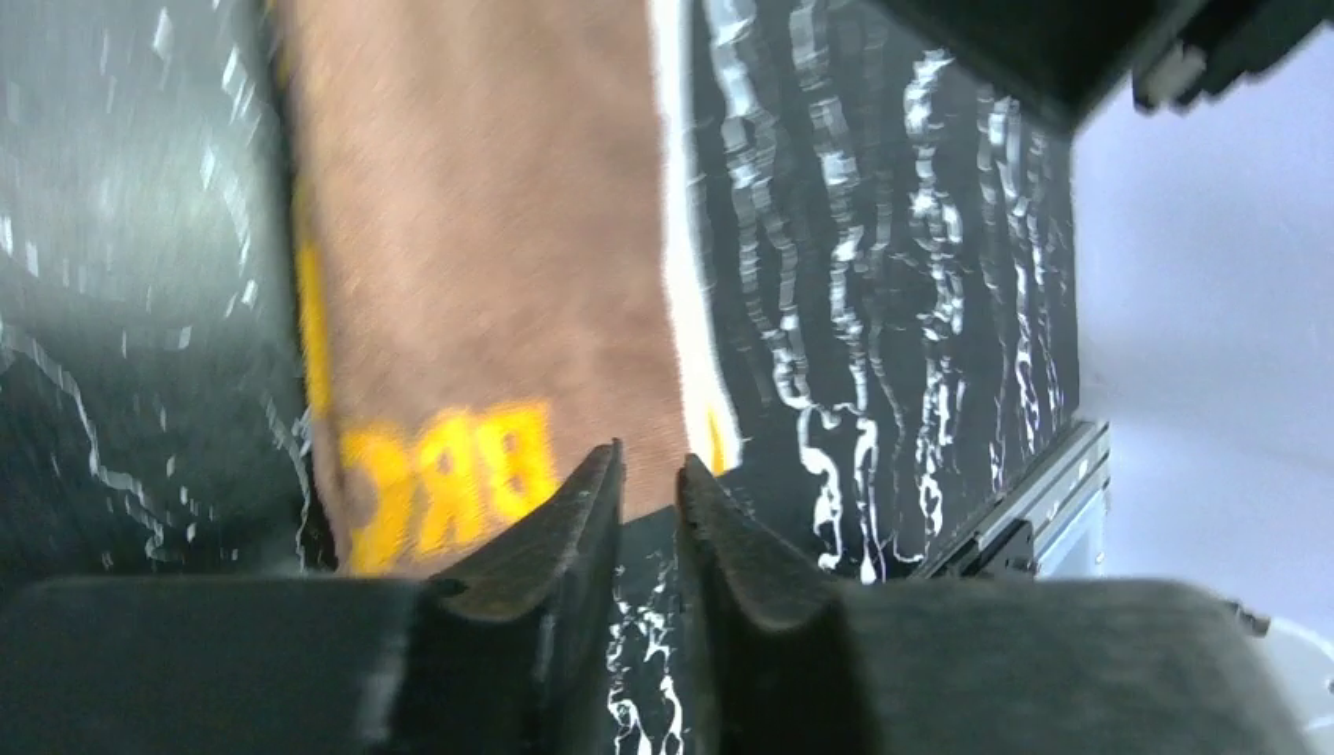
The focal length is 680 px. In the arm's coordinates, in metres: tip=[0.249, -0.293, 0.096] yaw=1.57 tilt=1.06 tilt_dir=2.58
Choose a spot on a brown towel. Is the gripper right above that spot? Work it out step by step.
Brown towel: at (493, 353)
Spot straight below the gripper: (494, 442)
Error right in the picture ≈ 0.000 m
Error up in the picture ≈ 0.026 m
Picture right, in the arm's axes = (cos(yaw), sin(yaw)) = (cos(1.57), sin(1.57)) = (0.001, 1.000)
Picture up, in the arm's axes = (-sin(yaw), cos(yaw)) = (-1.000, 0.001)
Move = error right · picture right + error up · picture up = 0.000 · (0.001, 1.000) + 0.026 · (-1.000, 0.001) = (-0.026, 0.000) m
Target = tip + move = (0.249, -0.293) + (-0.026, 0.000) = (0.223, -0.293) m
Distance to move = √((-0.026)² + 0.000²) = 0.026 m
Lined up (within 0.02 m)? 0.026 ≥ 0.02, so no
